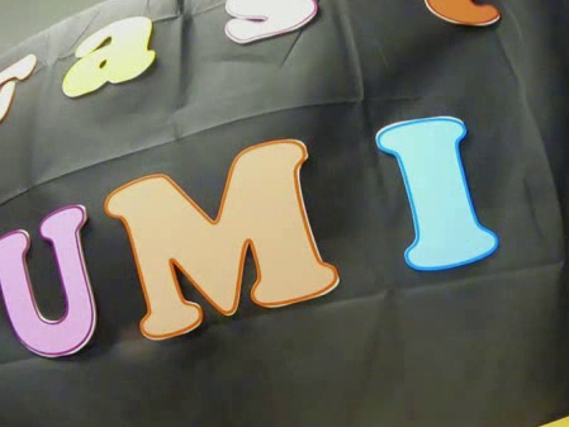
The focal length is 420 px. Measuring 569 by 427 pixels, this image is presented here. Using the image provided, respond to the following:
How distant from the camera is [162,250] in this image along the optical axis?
27.01 inches

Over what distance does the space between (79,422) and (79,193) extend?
0.491 meters

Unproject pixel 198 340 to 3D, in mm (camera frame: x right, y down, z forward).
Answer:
(-148, 226, 655)

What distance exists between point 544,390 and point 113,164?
3.019 feet

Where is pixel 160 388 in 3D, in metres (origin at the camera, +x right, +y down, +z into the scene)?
(-0.230, 0.321, 0.648)

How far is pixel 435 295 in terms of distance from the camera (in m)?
0.619

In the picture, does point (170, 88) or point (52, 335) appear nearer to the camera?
point (52, 335)

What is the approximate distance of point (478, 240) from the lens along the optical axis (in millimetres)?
631

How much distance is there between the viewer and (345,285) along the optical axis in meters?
0.643

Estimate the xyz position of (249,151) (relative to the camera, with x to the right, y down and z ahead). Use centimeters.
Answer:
(-6.1, -12.2, 70.5)

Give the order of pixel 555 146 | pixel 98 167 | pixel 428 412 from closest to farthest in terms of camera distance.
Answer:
pixel 428 412 → pixel 555 146 → pixel 98 167

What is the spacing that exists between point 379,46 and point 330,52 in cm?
9.0

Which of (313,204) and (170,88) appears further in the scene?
(170,88)

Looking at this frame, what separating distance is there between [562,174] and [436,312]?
0.378 metres

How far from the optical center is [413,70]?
2.353 feet

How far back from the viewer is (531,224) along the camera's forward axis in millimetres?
626

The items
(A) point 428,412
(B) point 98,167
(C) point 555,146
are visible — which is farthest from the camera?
(B) point 98,167

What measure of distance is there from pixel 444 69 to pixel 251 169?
40.5cm

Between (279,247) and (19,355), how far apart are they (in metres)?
0.568

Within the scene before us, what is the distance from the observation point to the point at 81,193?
748 millimetres

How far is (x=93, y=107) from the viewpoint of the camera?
80.0 cm

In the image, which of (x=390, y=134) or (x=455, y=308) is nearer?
(x=455, y=308)

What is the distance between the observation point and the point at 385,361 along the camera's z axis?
60.7cm
